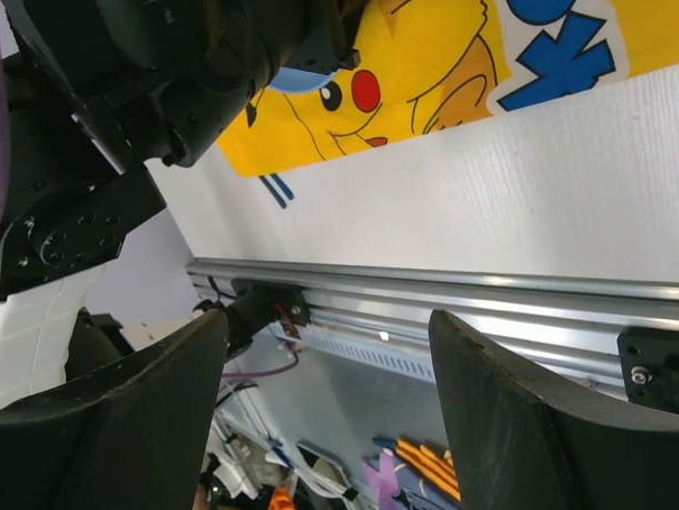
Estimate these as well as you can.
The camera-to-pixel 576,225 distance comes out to 313 mm.
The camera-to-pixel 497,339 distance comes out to 422 mm.
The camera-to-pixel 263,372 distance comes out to 868 mm.
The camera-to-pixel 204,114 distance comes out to 210 mm.
